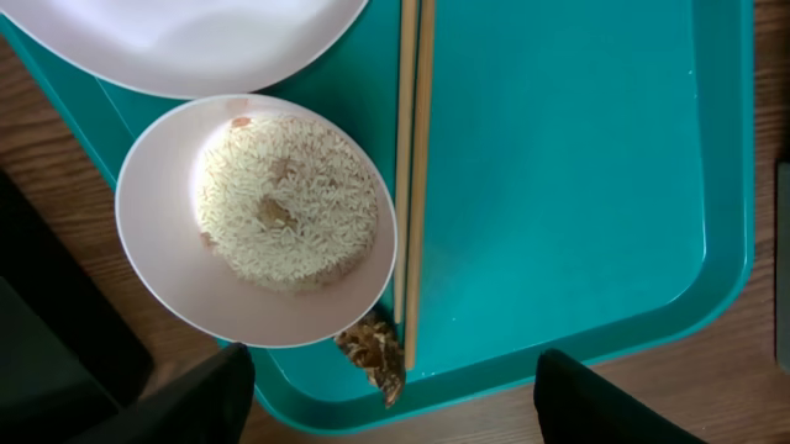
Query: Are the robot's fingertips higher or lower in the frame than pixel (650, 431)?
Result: In the frame, the robot's fingertips appear higher than pixel (650, 431).
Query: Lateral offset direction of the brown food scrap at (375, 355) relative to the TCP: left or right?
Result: Looks like left.
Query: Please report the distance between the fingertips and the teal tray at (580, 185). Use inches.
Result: Looks like 6.5in.
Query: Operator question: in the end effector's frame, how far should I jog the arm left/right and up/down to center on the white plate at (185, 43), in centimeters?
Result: It's 9.4cm left and 6.6cm up.
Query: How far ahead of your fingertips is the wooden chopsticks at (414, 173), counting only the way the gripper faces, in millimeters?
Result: 127mm along the approach axis.
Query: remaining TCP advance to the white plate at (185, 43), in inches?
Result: 4.9in more.
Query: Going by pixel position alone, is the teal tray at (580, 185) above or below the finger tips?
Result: The teal tray at (580, 185) appears above the finger tips in the camera image.
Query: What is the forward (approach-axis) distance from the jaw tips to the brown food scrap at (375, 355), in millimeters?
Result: 104mm along the approach axis.
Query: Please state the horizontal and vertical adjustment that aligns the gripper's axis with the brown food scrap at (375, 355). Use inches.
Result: The gripper should go 0.5in left and 3.9in down.
